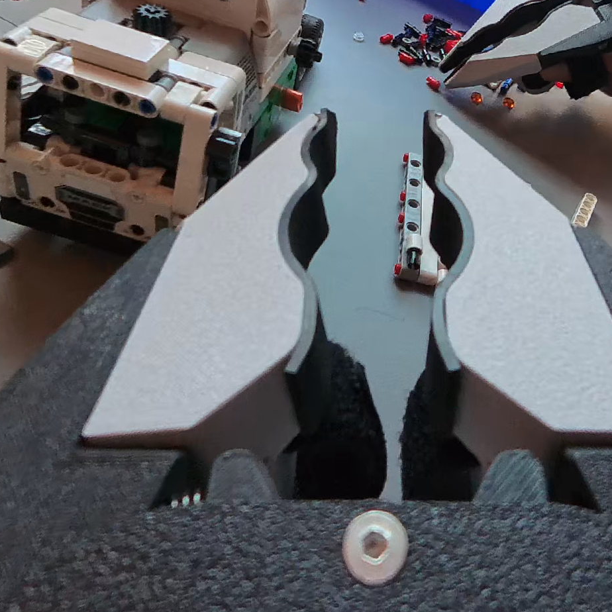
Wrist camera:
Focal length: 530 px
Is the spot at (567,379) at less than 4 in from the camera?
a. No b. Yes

b. Yes

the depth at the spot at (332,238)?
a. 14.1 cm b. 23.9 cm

b. 23.9 cm

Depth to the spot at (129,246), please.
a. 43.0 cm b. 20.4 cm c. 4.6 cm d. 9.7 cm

b. 20.4 cm

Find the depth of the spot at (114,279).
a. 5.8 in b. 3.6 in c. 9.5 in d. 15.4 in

b. 3.6 in

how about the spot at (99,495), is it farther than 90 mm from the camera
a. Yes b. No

b. No

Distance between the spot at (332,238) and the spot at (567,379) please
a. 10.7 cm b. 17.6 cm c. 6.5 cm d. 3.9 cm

b. 17.6 cm

